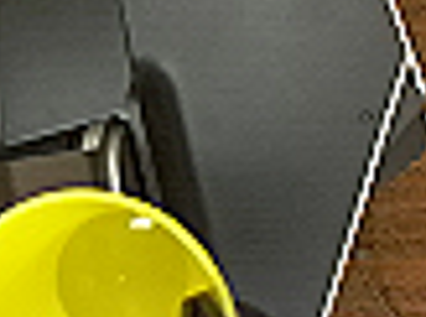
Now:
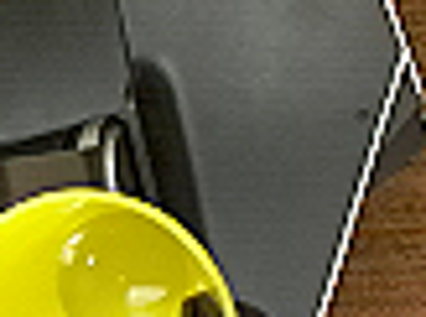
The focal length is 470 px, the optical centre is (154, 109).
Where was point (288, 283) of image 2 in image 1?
[292, 283]
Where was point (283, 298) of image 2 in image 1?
[284, 298]
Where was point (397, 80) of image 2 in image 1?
[402, 77]
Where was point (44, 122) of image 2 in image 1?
[48, 122]
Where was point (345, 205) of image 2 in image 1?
[350, 203]
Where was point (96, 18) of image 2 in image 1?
[99, 18]
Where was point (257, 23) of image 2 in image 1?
[260, 23]
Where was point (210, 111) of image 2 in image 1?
[213, 112]
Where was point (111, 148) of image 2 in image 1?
[116, 148]
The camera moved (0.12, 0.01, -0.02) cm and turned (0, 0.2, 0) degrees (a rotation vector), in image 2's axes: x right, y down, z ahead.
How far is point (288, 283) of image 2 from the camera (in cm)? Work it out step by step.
Match in image 1: (292, 283)
Lens distortion: small
Corrected for the turn = (292, 283) rotated by (0, -0.2, 0) degrees = (290, 283)
Disparity in x = 290 - 288 = 2 px, too small to triangulate
Depth by eye ≈ 37.2 cm
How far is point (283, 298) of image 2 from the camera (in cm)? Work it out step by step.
Match in image 1: (284, 298)
Lens distortion: small
Corrected for the turn = (284, 298) rotated by (0, -0.2, 0) degrees = (282, 298)
Disparity in x = 282 - 283 = -1 px, too small to triangulate
Depth by eye ≈ 37.2 cm
